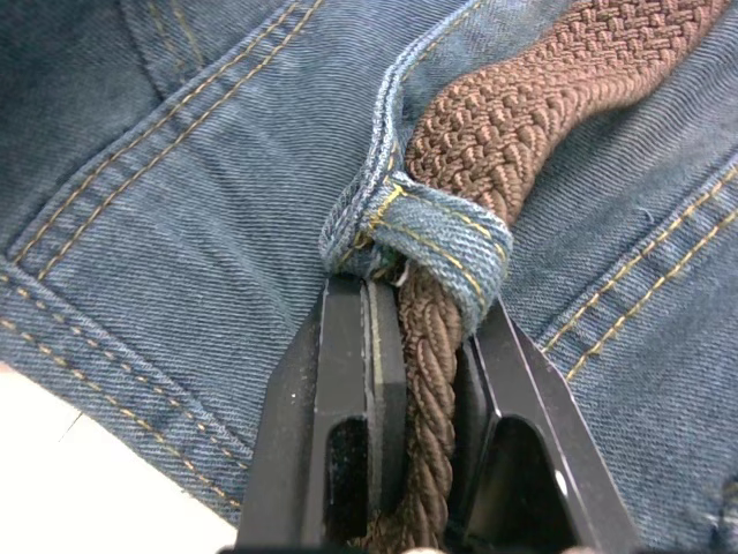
Relative to the camera, pixel (77, 242) sits at a depth of 8.8 centimeters.
The distance from the camera to pixel (674, 513) is 7.6 centimeters.
distance from pixel (77, 242) to pixel (715, 165) is roughly 13.6 centimeters
Taking depth into account, pixel (348, 94) and pixel (211, 389) are 7.3 centimeters apart.
The range from the camera to pixel (27, 285) is 8.4 centimeters.
Comparing pixel (418, 469) and pixel (715, 165), the smaller distance from the camera belongs to pixel (418, 469).
